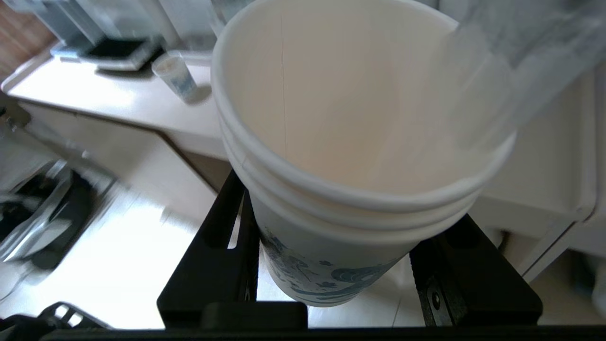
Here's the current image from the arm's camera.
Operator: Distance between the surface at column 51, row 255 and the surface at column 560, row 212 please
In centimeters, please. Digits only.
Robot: 199
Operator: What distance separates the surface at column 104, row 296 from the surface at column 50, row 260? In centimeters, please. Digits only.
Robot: 37
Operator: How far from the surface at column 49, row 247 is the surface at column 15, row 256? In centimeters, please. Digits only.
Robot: 13
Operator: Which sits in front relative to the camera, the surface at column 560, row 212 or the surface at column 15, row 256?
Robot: surface at column 560, row 212
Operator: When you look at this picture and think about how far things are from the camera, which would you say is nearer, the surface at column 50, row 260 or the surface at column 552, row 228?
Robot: surface at column 552, row 228
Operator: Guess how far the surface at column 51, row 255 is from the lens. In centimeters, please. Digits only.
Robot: 154
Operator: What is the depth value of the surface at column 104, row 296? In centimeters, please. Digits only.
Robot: 144
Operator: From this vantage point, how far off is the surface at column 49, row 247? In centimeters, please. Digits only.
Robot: 153
